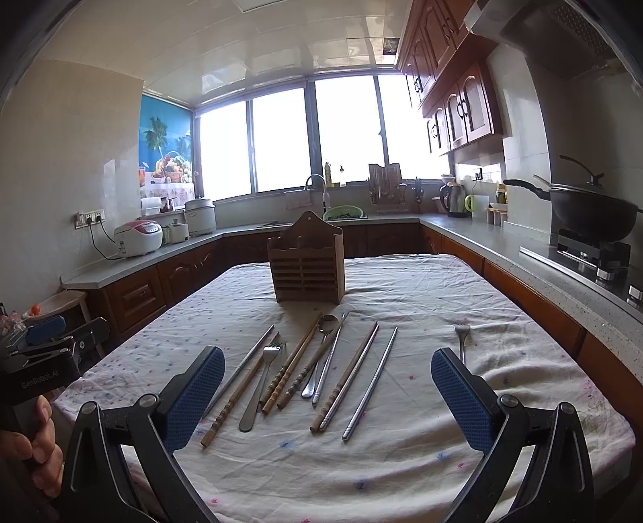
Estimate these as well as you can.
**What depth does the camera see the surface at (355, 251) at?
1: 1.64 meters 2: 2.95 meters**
1

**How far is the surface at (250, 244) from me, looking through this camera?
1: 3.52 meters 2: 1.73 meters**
2

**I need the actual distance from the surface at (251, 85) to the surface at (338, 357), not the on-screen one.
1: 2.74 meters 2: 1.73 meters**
1

